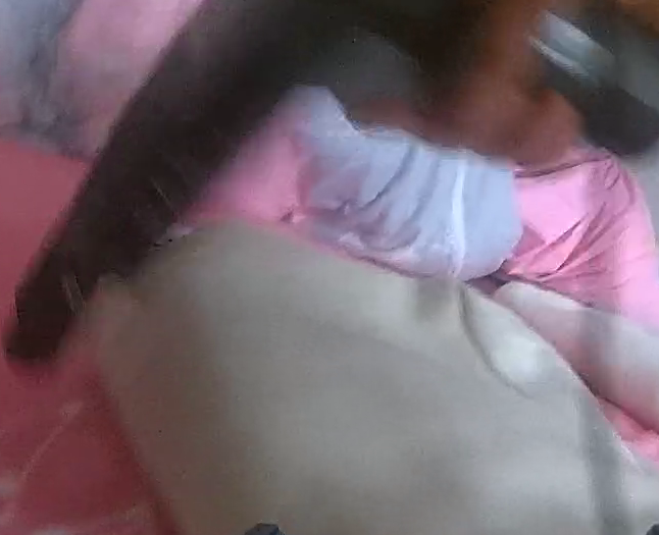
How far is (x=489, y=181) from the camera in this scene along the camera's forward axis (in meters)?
0.76

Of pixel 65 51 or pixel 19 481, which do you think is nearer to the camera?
pixel 19 481

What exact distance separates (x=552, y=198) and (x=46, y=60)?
565 mm

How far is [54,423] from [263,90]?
0.14 metres

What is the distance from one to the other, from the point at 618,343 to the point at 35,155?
1.813 feet

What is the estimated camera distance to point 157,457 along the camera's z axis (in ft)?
0.77

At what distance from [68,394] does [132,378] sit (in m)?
0.03

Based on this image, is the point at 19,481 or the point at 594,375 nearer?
the point at 19,481

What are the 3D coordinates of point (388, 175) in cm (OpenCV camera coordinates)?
(5.4, -8.7, 71.7)

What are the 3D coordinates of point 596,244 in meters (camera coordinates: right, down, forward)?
(0.319, -0.032, 0.883)

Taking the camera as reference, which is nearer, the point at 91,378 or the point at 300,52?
the point at 300,52

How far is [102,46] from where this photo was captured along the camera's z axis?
1.950 feet

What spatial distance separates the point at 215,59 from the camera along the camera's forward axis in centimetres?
18.4

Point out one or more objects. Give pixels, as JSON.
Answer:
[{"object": "beige garment", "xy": [375, 439]}]

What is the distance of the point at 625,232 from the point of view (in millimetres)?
899

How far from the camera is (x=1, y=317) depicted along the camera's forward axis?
12.59 inches

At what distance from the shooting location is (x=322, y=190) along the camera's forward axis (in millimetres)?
731

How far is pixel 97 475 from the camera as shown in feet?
0.76
